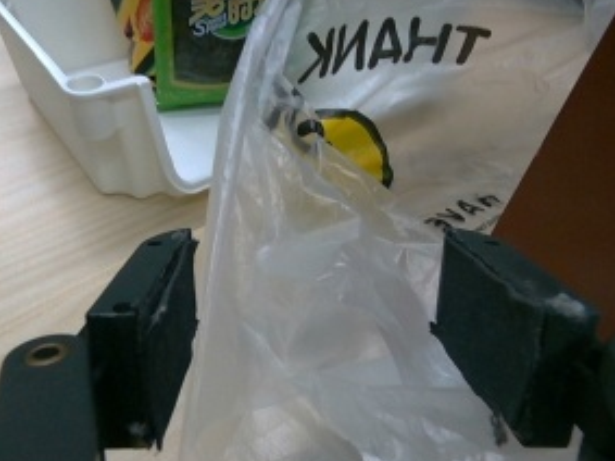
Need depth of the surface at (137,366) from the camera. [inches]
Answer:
2.7 in
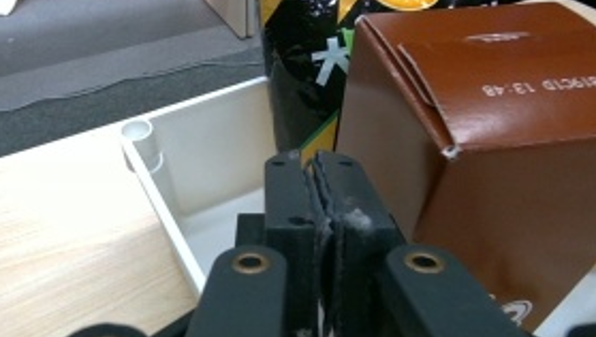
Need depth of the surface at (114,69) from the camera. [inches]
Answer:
59.7 in
